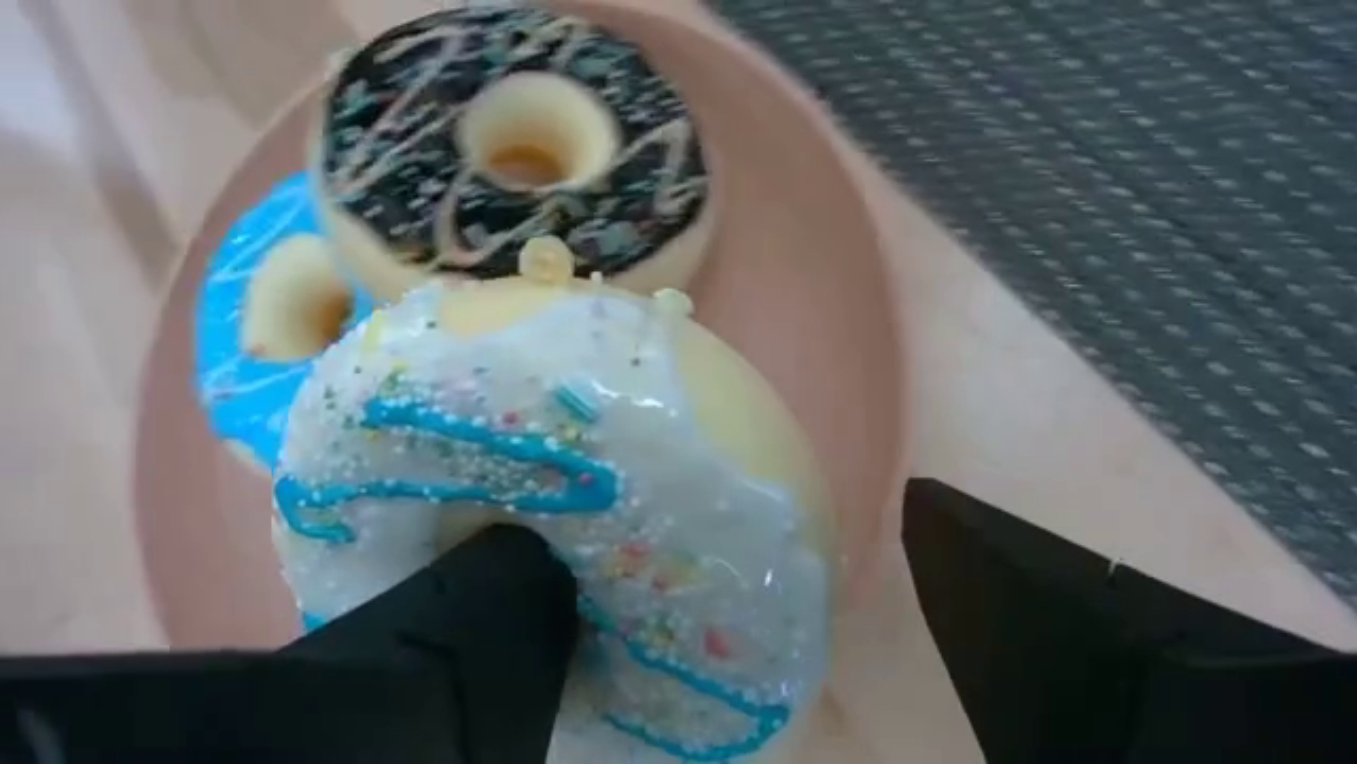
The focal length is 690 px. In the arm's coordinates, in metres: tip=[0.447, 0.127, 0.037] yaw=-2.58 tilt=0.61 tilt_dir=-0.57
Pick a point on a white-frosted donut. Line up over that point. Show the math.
White-frosted donut: pixel (573, 489)
Spot straight below the gripper: (747, 507)
Offset right in the picture: about -0.015 m
Offset up in the picture: about 0.001 m
Picture right, in the arm's axes = (cos(yaw), sin(yaw)) = (cos(-2.58), sin(-2.58)) = (-0.846, -0.533)
Picture up, in the arm's axes = (-sin(yaw), cos(yaw)) = (0.533, -0.846)
Move = offset right * picture right + offset up * picture up = -0.015 * (-0.846, -0.533) + 0.001 * (0.533, -0.846) = (0.013, 0.007) m
Target = tip + move = (0.447, 0.127) + (0.013, 0.007) = (0.460, 0.134) m
Length of the move = sqrt(0.013^2 + 0.007^2) = 0.015 m
Lined up to begin with (within 0.02 m)? 0.015 < 0.02, so yes
